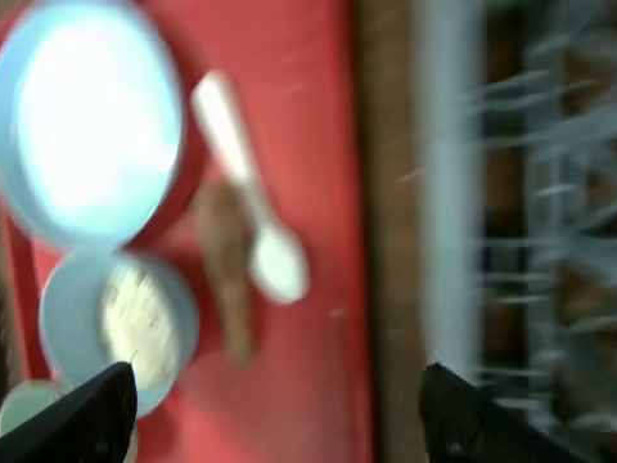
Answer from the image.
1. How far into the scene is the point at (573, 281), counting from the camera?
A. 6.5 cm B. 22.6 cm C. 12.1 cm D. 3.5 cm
B. 22.6 cm
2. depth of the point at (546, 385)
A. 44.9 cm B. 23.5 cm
B. 23.5 cm
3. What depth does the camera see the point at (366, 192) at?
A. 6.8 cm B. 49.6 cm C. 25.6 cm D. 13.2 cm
C. 25.6 cm
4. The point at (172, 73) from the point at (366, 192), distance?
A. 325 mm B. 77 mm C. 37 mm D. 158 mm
D. 158 mm
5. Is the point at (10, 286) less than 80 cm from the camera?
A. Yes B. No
A. Yes
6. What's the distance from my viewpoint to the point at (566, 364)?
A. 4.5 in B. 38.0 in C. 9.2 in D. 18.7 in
C. 9.2 in
